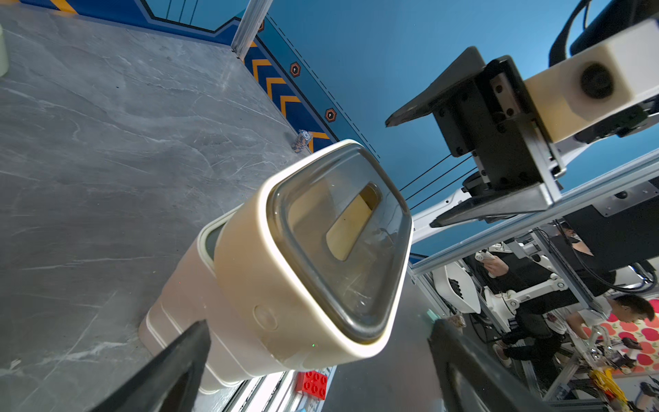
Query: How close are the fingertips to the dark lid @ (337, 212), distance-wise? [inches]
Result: roughly 3.4 inches
